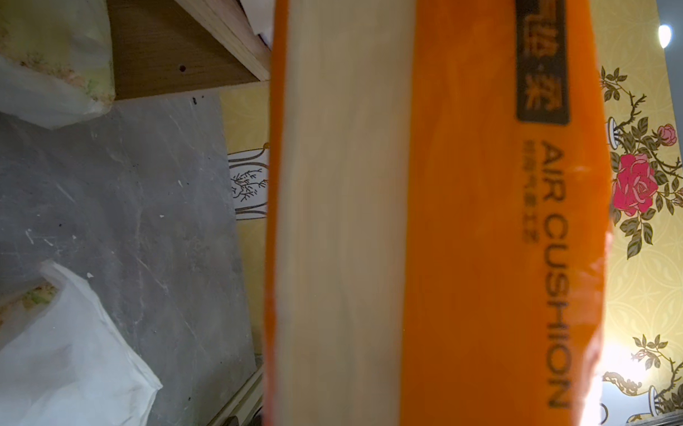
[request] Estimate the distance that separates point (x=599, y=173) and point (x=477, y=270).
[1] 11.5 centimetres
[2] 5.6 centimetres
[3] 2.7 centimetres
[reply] 3
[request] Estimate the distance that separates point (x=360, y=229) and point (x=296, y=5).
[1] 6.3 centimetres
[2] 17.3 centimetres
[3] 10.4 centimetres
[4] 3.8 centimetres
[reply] 4
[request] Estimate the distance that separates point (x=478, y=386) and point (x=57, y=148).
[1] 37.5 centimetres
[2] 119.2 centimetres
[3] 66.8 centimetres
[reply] 1
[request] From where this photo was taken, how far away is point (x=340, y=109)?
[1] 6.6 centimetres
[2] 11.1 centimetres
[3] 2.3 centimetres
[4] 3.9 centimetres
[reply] 1
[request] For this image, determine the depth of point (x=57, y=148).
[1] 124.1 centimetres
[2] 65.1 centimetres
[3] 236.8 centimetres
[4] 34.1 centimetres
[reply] 4
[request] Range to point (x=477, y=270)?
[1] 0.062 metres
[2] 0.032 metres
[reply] 1
